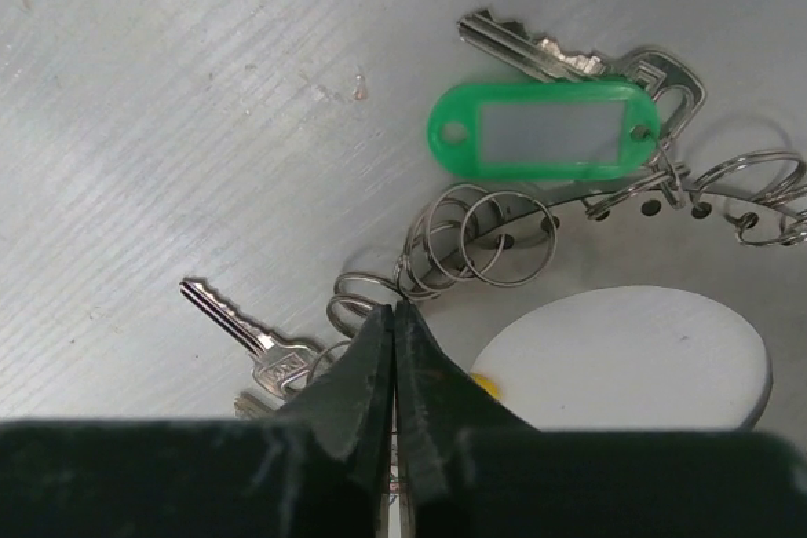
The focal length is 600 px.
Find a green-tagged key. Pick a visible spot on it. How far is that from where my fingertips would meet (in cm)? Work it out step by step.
Where the fingertips would meet: at (393, 315), depth ≈ 14.9 cm
Green-tagged key: at (508, 130), depth ≈ 13.0 cm
Ahead = object depth - fingertip depth = 13.0 - 14.9 = -1.9 cm
Right of the fingertips ≈ 2.5 cm
Down from the fingertips ≈ -4.3 cm
Straight-line distance = √(ahead² + right² + down²) = √((-1.9)² + 2.5² + (-4.3)²) = 5.3 cm
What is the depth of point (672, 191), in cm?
13.6
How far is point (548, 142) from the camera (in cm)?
13.1
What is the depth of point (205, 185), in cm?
14.7
